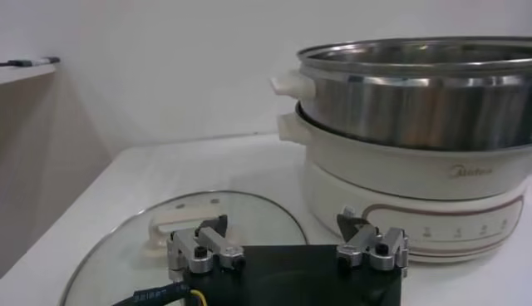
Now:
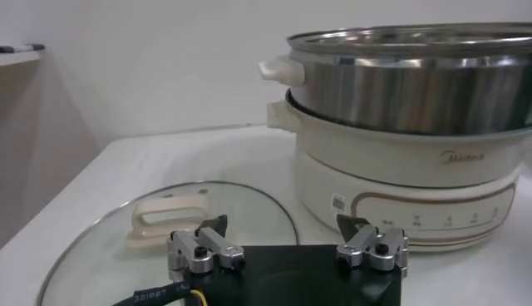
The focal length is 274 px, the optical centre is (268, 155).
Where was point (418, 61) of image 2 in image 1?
[426, 81]
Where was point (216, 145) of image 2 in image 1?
[226, 154]
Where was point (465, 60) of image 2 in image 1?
[471, 79]
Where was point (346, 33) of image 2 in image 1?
[354, 46]
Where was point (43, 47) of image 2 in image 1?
[58, 60]
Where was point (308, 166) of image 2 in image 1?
[318, 177]
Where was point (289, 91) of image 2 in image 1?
[299, 103]
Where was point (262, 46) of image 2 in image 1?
[270, 57]
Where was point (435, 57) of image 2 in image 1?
[442, 77]
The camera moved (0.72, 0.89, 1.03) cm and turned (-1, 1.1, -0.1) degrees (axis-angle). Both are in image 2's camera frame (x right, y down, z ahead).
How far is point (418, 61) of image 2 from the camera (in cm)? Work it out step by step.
In image 1: (426, 81)
Lens distortion: small
With the camera's turn undone = (426, 81) rotated by (1, -1.1, 0.1) degrees = (420, 77)
Disparity in y = 77 - 61 = 16 px
Pixels from centre = 77 - 155 = -78 px
Depth = (focal length * move down - pixels from centre * move ahead) / disparity = (274 * 0.89 - (-78) * 1.03) / 16 = (243.86 - (-80.34)) / 16 = 324.2 / 16 = 20.3 cm
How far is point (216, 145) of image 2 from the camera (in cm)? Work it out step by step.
In image 1: (226, 154)
Lens distortion: small
With the camera's turn undone = (226, 154) rotated by (1, -1.1, 0.1) degrees = (221, 149)
Disparity in x = 221 - 216 = 5 px, too small to triangulate
Depth by eye ~ 59.6 cm
